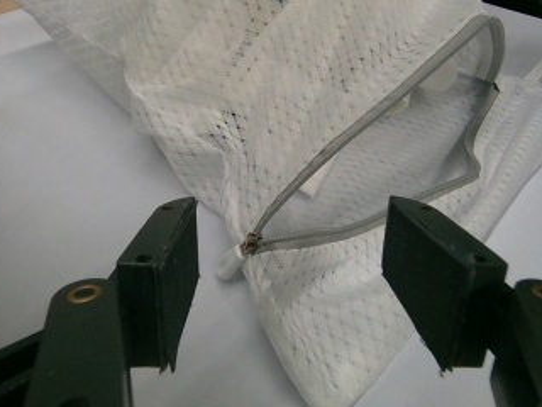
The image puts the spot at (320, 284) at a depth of 16.4 centimeters.
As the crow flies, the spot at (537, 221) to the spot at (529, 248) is 2.1 centimeters.
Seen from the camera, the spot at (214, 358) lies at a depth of 14.2 centimeters.
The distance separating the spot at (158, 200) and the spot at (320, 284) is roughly 9.3 centimeters.
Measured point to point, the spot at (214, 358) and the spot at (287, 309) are 3.5 centimeters apart.
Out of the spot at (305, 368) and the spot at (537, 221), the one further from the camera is the spot at (537, 221).
